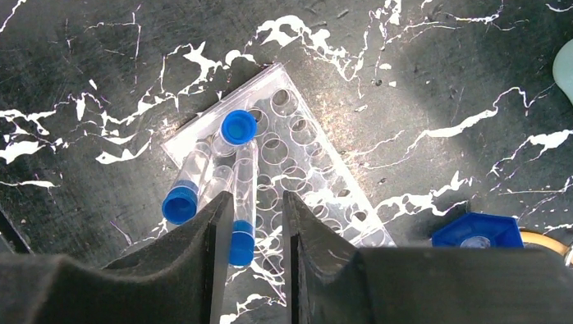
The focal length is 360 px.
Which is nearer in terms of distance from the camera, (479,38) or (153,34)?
(153,34)

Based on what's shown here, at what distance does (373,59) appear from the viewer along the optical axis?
0.710ft

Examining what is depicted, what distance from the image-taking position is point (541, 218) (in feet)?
0.852

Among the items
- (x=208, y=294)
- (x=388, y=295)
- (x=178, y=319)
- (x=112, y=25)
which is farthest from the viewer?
(x=112, y=25)

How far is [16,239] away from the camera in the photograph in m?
0.221

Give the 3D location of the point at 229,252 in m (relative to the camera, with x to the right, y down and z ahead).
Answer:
(-0.023, 0.035, 0.140)

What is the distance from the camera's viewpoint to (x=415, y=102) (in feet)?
0.743

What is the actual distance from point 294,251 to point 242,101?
0.139 metres

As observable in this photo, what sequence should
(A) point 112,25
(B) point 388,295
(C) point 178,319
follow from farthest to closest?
(A) point 112,25
(C) point 178,319
(B) point 388,295

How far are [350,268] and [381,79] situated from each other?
0.197 meters

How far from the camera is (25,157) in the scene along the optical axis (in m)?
0.208

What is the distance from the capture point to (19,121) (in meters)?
0.202

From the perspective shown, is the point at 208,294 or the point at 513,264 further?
the point at 208,294

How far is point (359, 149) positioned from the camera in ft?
0.757

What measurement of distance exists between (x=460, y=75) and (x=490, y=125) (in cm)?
4.1

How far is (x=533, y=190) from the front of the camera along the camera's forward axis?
25.3cm

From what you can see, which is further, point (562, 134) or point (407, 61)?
point (562, 134)

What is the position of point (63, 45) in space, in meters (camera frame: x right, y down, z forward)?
(-0.126, -0.066, 0.194)

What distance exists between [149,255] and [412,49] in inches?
7.73

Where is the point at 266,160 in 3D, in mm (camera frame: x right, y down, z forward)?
(-13, -1, 224)

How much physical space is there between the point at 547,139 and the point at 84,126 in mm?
300

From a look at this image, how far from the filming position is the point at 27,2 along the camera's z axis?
7.35 inches
